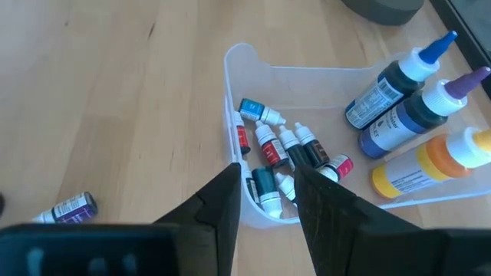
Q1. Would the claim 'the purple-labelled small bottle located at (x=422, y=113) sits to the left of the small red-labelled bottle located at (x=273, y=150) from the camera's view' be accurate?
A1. No.

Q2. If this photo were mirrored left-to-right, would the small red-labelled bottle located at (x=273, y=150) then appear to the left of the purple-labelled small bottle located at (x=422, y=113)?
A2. No.

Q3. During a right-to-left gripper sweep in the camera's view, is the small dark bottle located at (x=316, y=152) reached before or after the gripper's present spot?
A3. Before.

